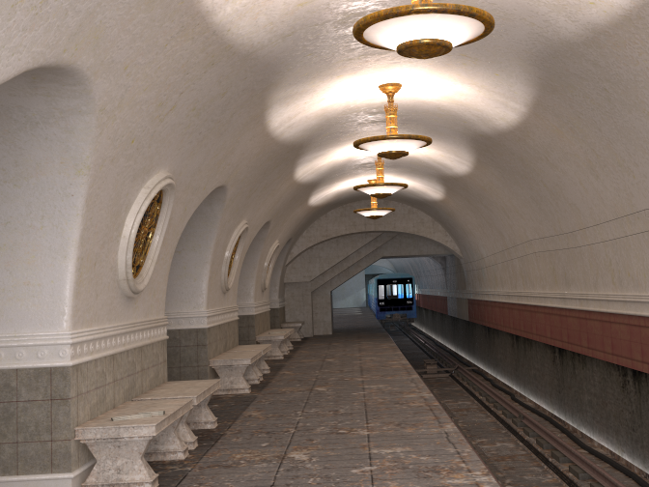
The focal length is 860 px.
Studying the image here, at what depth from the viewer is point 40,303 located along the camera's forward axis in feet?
21.8

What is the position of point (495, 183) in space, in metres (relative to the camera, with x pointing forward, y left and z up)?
(15.07, -3.05, 1.07)

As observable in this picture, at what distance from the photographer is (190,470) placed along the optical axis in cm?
736

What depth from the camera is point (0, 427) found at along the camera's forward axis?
660 cm

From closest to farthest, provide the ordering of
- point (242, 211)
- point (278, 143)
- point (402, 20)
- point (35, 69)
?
point (35, 69) < point (402, 20) < point (278, 143) < point (242, 211)

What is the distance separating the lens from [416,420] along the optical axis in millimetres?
9284

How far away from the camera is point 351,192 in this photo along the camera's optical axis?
22558 mm

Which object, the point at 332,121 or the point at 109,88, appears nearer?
the point at 109,88

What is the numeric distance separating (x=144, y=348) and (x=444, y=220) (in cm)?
1579

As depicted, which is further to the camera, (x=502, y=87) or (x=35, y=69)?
(x=502, y=87)

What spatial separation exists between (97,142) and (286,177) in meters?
8.73

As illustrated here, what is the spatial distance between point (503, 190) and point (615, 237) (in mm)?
4574

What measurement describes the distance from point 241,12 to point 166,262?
152 inches

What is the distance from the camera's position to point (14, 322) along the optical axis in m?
6.65

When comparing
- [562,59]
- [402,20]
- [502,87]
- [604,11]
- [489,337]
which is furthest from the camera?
[489,337]

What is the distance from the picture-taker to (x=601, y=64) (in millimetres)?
7694

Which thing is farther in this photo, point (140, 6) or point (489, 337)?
point (489, 337)

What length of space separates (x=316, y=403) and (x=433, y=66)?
453 cm

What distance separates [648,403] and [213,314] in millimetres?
6344

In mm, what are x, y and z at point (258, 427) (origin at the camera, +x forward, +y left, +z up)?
(9431, 707, -1985)

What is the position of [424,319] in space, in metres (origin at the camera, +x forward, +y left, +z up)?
(43.66, -5.11, -3.86)

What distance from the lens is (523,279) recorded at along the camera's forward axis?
16974 mm

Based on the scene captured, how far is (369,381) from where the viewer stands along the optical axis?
1341 centimetres
